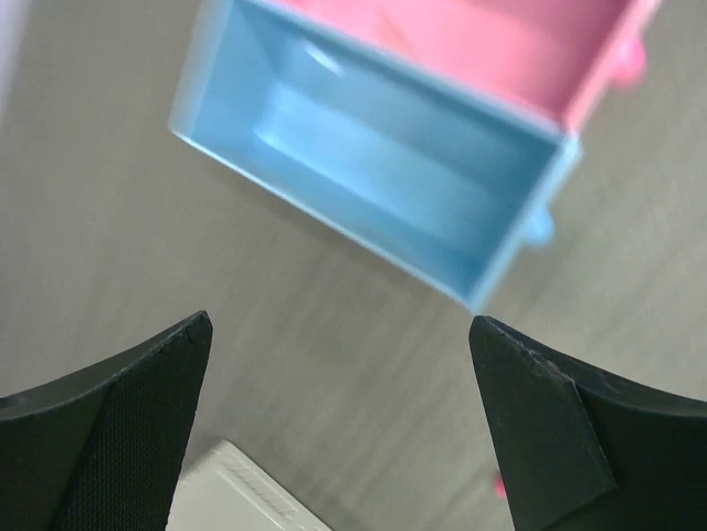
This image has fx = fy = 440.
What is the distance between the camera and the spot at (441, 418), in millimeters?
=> 269 millimetres
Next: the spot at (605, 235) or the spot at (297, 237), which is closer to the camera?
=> the spot at (605, 235)
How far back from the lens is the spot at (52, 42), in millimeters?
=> 334 millimetres
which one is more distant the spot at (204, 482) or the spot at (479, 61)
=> the spot at (204, 482)
